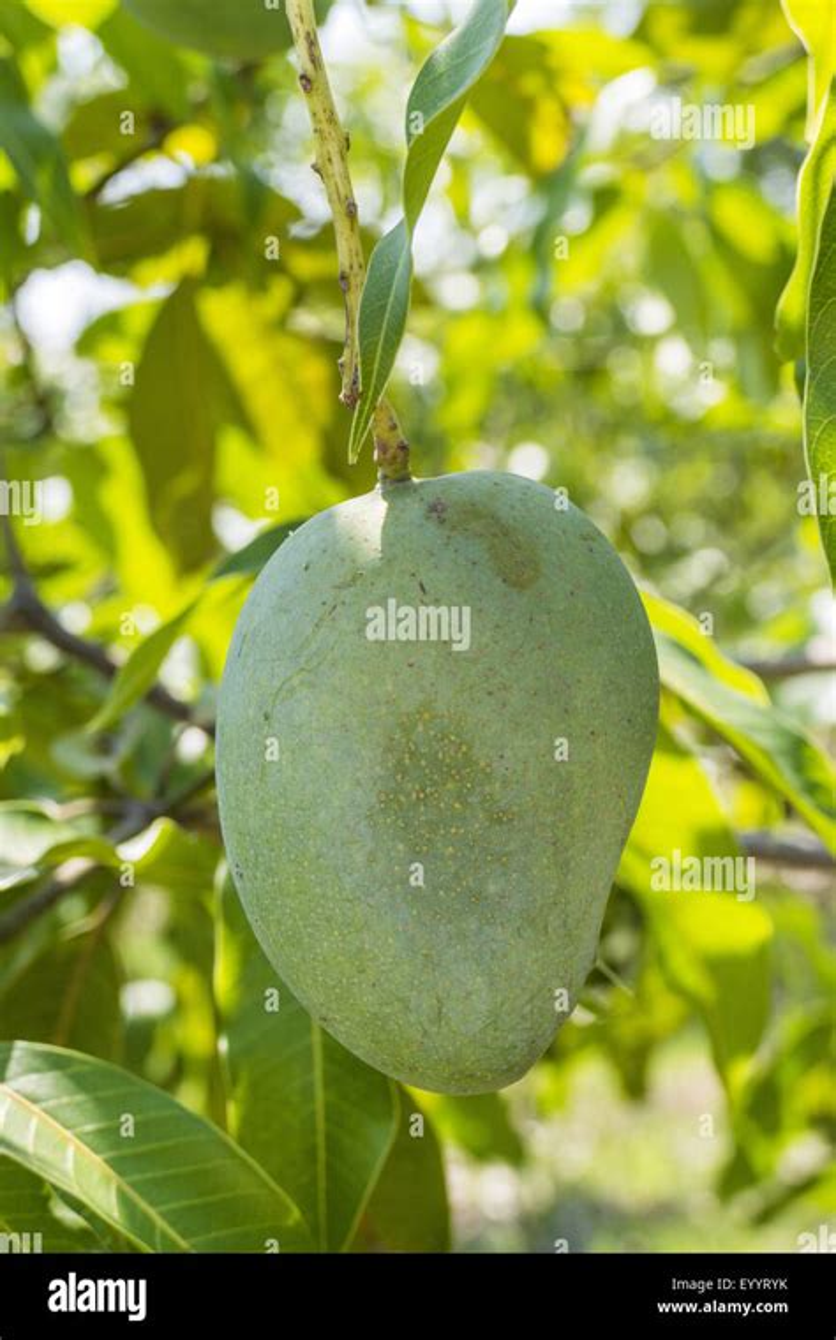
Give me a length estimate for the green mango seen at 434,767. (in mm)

My estimate is 113 millimeters.

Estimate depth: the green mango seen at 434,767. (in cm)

Around 42.1 centimeters.

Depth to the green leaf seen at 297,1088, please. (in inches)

The depth is 23.9 inches.

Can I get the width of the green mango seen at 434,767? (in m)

Maybe 0.078 meters.

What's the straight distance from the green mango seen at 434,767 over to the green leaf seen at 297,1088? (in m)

Roughly 0.209 meters.

